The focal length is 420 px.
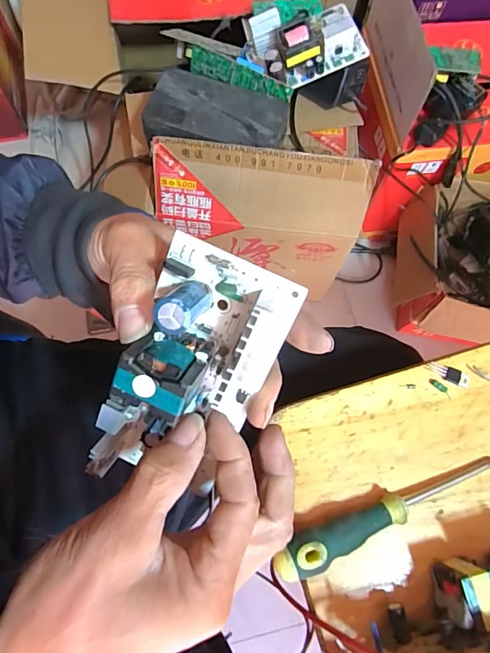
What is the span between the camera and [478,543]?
266 mm

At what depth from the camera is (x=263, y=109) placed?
60.2cm

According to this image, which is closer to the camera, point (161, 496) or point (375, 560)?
point (161, 496)

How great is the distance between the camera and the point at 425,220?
768 millimetres

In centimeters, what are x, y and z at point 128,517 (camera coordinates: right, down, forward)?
(-4.9, 8.1, 17.9)

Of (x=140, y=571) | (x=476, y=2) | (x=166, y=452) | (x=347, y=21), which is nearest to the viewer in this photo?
(x=140, y=571)

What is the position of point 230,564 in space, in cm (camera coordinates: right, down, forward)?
(-0.6, 10.6, 19.0)

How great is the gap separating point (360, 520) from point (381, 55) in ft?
2.493

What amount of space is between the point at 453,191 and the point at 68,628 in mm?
875

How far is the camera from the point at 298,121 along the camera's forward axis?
0.679 m

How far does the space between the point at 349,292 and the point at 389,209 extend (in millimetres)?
189

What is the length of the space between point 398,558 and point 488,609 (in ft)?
0.167

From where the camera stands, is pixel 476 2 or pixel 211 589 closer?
pixel 211 589

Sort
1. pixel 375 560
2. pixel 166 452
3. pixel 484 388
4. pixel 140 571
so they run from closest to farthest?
pixel 140 571 < pixel 166 452 < pixel 375 560 < pixel 484 388

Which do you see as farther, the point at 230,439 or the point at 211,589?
the point at 230,439

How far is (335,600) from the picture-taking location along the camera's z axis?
10.01 inches

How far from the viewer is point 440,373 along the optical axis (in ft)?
0.981

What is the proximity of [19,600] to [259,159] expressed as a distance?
1.755ft

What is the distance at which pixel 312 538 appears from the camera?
242 millimetres

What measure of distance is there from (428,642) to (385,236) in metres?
0.834

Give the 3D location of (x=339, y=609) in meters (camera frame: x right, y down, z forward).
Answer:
(0.056, 0.168, 0.253)

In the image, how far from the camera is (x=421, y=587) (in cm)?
25.8

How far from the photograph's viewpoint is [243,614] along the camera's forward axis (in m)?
0.707
